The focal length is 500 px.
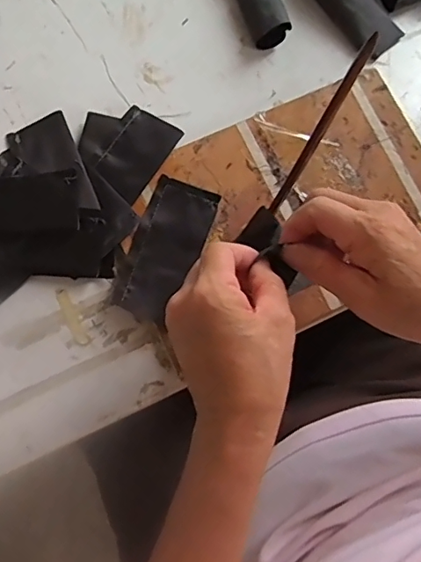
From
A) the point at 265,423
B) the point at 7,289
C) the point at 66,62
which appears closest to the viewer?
the point at 265,423

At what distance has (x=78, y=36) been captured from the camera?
0.441m

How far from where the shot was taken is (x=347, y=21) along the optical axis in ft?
1.506

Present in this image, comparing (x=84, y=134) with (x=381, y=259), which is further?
(x=84, y=134)

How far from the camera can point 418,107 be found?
45.8cm

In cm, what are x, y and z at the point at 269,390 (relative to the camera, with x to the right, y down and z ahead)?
(3.0, 5.6, 26.8)

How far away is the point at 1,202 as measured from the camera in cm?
40.2

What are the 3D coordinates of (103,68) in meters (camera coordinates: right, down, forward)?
(-0.099, -0.195, 0.437)

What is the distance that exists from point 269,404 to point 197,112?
0.283 m

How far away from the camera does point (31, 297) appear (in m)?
0.399

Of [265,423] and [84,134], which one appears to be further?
[84,134]

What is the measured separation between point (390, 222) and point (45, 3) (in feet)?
1.249

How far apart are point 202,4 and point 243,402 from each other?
14.89 inches

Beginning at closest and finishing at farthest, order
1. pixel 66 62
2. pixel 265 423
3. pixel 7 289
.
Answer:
pixel 265 423 → pixel 7 289 → pixel 66 62

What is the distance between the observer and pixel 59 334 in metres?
0.398

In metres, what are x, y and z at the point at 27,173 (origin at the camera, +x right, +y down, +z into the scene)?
(-0.156, -0.092, 0.406)

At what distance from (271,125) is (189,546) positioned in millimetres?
325

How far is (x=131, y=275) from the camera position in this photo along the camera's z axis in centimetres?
39.6

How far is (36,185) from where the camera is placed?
0.403 meters

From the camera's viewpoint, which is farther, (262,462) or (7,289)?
(7,289)

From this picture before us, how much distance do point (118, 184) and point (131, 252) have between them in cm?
5.9

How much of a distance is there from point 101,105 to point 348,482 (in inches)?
13.93

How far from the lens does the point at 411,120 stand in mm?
453
